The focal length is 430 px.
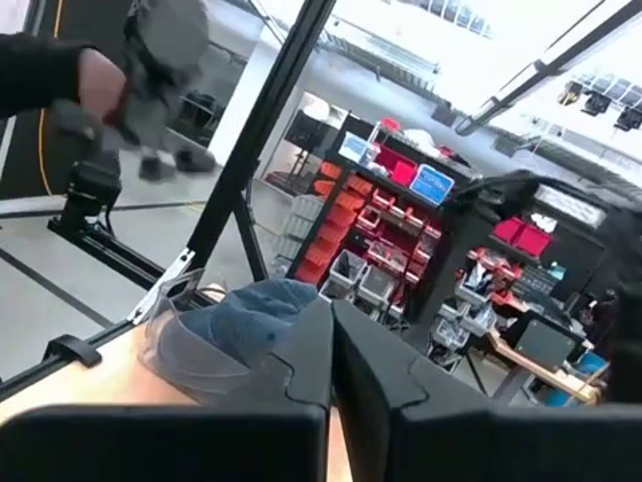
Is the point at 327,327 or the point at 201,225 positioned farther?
the point at 201,225

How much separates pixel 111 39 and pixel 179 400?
2.765 metres

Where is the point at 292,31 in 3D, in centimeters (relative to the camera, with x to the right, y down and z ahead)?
(-4.5, -31.6, 64.9)

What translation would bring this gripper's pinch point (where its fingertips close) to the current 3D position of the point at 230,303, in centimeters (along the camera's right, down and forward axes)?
(-11.9, 6.1, 44.2)

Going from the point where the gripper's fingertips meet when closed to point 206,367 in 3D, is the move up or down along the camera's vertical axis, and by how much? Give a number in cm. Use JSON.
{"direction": "down", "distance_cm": 14.0}

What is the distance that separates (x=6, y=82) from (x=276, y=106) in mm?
371

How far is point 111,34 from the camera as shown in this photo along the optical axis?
2.570 meters

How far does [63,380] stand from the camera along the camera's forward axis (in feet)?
1.505

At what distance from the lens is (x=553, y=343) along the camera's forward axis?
216.8 centimetres

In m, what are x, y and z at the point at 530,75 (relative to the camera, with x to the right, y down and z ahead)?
(1.406, -1.116, 3.025)

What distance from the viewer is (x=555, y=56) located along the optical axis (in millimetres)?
2552

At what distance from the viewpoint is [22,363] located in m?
1.543

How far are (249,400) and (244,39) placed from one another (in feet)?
16.975

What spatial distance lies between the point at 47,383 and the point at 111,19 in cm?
274.6

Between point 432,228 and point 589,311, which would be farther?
point 589,311

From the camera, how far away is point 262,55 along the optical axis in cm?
465.5

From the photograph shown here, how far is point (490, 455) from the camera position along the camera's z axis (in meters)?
0.037

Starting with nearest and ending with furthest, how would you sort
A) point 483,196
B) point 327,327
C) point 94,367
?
point 327,327, point 94,367, point 483,196

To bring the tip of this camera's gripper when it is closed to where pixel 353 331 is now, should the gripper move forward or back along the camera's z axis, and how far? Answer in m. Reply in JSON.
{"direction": "back", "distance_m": 0.025}

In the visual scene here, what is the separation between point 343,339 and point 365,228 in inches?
93.86

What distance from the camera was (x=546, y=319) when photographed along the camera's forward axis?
216.0cm

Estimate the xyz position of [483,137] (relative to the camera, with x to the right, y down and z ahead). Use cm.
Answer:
(171.7, -110.3, 473.4)

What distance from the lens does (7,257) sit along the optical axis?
2104 millimetres

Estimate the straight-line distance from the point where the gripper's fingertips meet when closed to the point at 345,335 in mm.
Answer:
26

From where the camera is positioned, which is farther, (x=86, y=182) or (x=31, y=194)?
(x=31, y=194)

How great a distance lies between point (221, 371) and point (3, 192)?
8.702 ft

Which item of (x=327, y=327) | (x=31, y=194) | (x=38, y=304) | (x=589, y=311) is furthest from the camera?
(x=589, y=311)
